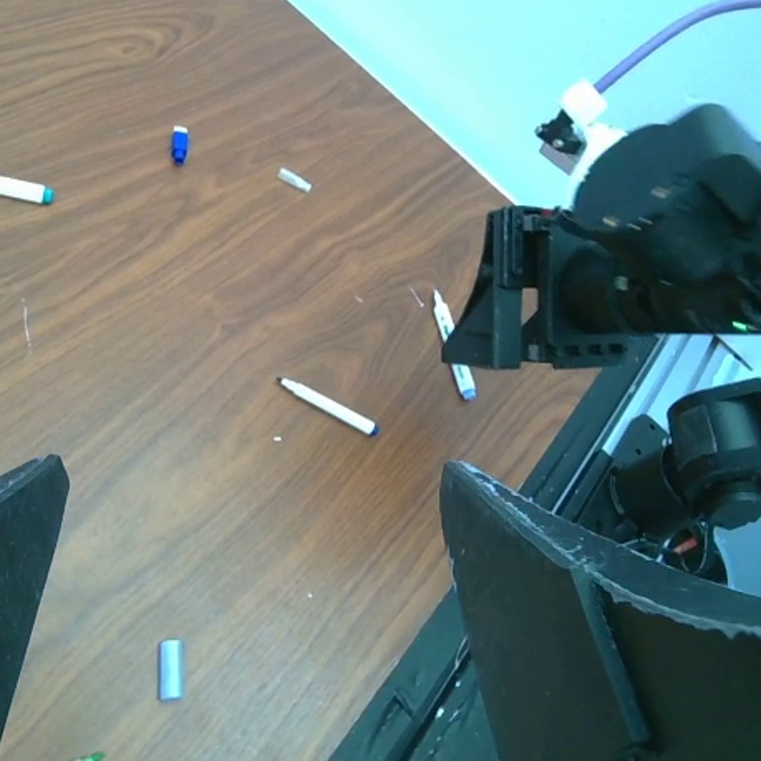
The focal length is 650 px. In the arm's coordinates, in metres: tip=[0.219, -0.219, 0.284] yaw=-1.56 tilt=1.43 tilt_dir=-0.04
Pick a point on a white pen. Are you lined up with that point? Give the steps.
White pen: at (465, 380)
Spot straight below the gripper: (120, 662)
Offset right in the image ≈ 0.262 m
Offset up in the image ≈ 0.234 m
Image right, in the arm's axes = (cos(yaw), sin(yaw)) = (cos(-1.56), sin(-1.56)) = (0.011, -1.000)
Image up, in the arm's axes = (-sin(yaw), cos(yaw)) = (1.000, 0.011)
Move = offset right * image right + offset up * image up = 0.262 * (0.011, -1.000) + 0.234 * (1.000, 0.011) = (0.237, -0.259) m
Target = tip + move = (0.219, -0.219) + (0.237, -0.259) = (0.456, -0.478) m
Length of the move = sqrt(0.237^2 + (-0.259)^2) = 0.351 m
Lined up (within 0.02 m)? 0.351 >= 0.02, so no
